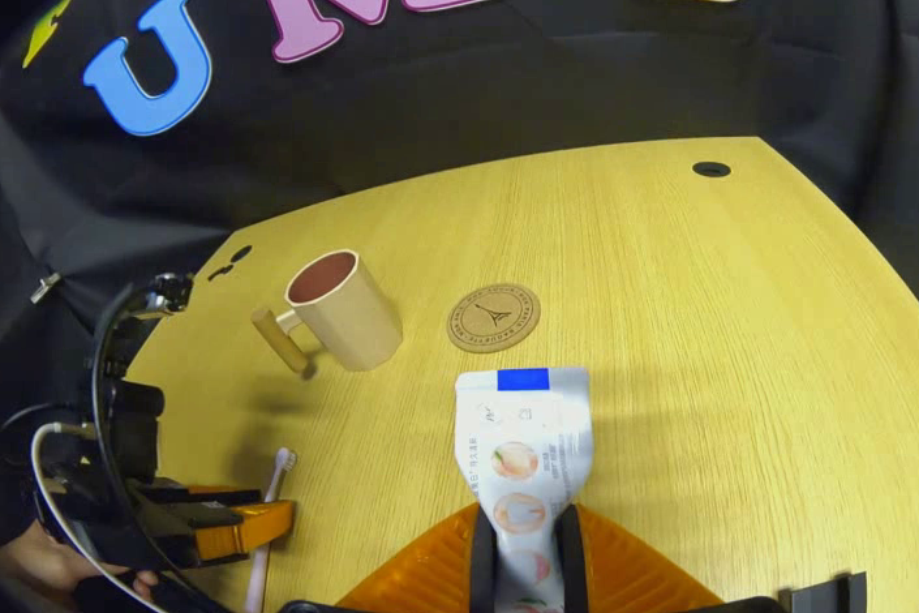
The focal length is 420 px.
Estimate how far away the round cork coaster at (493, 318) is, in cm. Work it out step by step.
Actual size ~ 9.1 cm
Opposite edges: (447, 318), (539, 318)
Size in the image = 539 - 447 = 92 px
Distance from the camera = focal length * actual size / size in the image = 420 * 9.1 / 92 = 41.5 cm
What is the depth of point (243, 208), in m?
0.687
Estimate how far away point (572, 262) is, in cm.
42.9
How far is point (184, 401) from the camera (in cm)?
42.8
